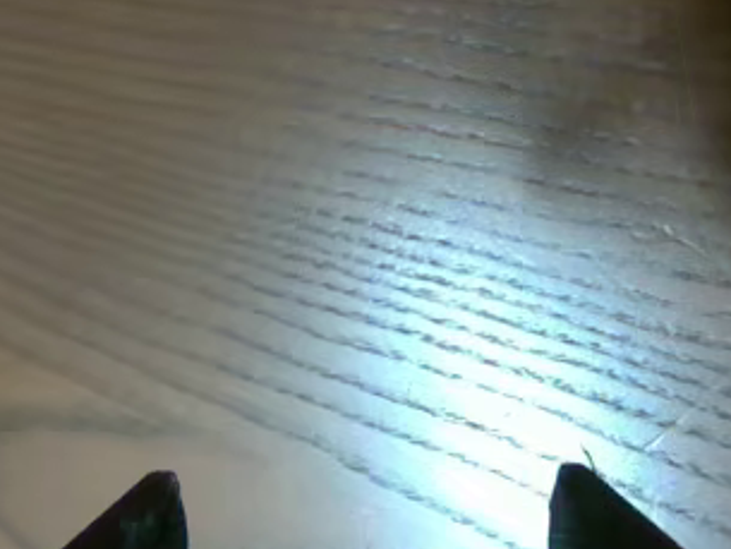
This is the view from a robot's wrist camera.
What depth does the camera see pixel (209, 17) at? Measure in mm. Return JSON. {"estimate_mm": 154}
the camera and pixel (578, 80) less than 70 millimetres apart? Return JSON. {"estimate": false}
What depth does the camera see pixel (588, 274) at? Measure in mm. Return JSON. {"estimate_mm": 139}
